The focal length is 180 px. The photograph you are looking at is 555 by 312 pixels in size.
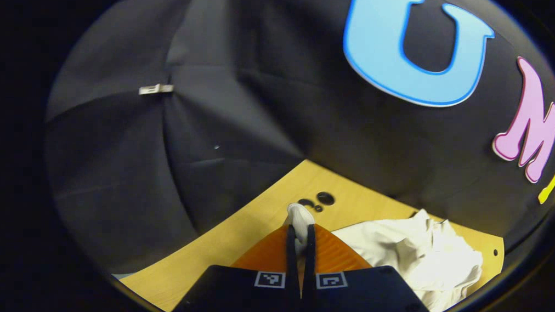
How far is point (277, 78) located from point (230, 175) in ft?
1.27

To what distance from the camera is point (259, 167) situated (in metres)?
0.59

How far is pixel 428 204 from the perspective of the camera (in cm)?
35.2

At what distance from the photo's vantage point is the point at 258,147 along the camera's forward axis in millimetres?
556

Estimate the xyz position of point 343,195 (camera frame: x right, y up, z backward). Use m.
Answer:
(0.178, -0.125, -0.446)

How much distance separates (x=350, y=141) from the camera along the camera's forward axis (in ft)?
1.33

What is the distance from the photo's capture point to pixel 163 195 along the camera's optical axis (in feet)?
1.70

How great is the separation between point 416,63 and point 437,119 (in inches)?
5.41

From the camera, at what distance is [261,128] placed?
0.53m

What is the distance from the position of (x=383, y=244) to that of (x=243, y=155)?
49.4 cm

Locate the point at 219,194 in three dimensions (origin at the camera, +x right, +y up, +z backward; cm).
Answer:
(-21.3, -15.7, -60.3)

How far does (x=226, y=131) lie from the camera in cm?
52.4

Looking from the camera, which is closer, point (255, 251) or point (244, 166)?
point (255, 251)

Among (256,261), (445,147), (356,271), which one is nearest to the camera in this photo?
(356,271)

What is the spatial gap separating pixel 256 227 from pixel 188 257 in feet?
0.55

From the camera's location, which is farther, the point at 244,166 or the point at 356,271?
the point at 244,166

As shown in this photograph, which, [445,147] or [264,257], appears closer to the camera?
[264,257]

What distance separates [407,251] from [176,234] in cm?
79.2

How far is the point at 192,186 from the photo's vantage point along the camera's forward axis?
0.56 m

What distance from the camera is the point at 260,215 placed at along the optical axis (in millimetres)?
369

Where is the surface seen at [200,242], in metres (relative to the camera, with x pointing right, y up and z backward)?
(-0.159, -0.194, -0.288)

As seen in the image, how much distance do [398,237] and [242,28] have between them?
0.76 meters

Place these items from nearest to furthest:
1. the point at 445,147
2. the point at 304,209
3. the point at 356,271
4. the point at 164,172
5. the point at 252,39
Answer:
1. the point at 356,271
2. the point at 304,209
3. the point at 445,147
4. the point at 252,39
5. the point at 164,172
